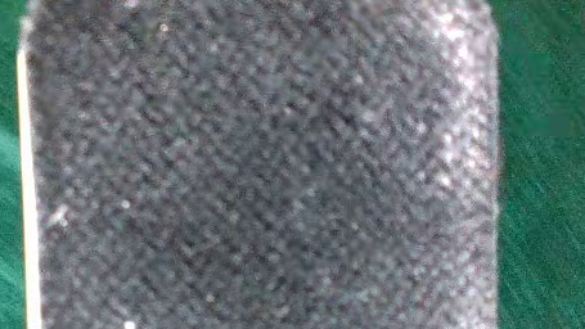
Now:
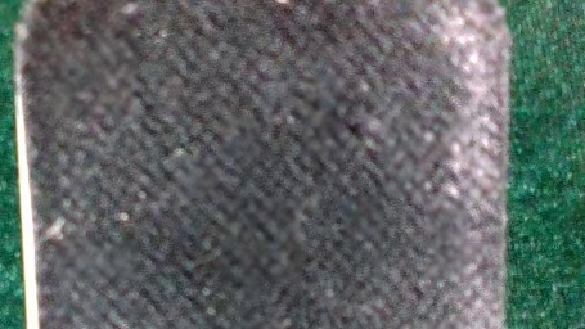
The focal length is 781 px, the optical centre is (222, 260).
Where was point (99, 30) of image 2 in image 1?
moved
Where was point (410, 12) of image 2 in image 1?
moved
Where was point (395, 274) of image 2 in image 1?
moved
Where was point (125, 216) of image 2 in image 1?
moved
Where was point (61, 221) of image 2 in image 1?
moved
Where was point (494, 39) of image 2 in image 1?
moved
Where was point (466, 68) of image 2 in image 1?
moved
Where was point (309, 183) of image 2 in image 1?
moved
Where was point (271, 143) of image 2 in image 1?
moved
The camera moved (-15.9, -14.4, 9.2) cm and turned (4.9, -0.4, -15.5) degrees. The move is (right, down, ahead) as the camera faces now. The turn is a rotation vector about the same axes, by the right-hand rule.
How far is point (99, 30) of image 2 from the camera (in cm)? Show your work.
In image 1: it moved, so can't triangulate
Depth by eye ≈ 7.8 cm
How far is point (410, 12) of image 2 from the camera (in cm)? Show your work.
In image 1: it moved, so can't triangulate
Depth by eye ≈ 7.5 cm
